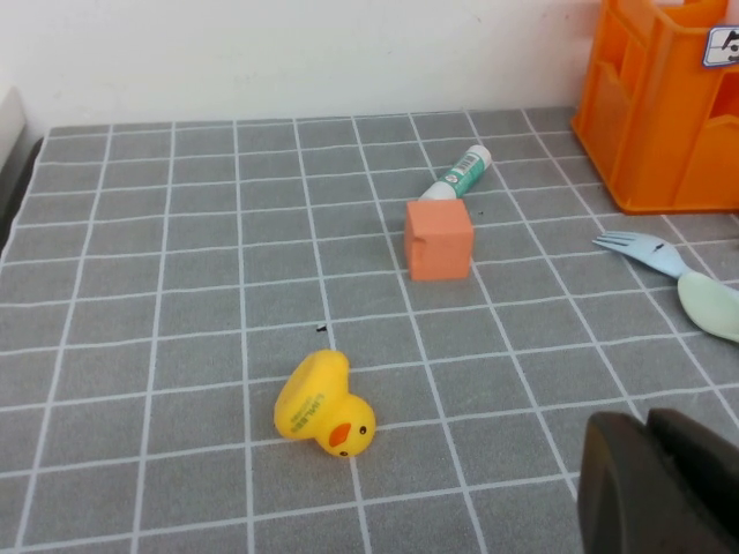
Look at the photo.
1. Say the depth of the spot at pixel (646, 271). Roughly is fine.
0.45m
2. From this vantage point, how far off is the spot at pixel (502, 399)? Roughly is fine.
0.37m
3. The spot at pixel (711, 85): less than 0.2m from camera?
No
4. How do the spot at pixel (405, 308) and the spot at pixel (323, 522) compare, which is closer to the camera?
The spot at pixel (323, 522)
